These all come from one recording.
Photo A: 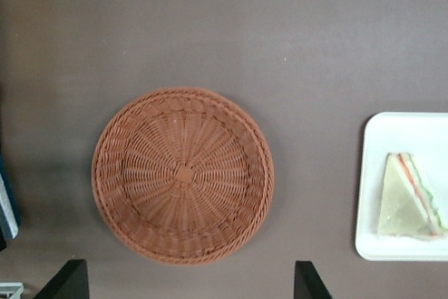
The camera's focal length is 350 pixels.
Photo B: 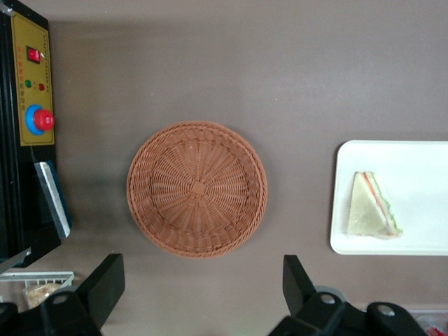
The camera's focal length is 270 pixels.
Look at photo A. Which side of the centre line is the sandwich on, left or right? right
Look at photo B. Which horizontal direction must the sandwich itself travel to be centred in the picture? left
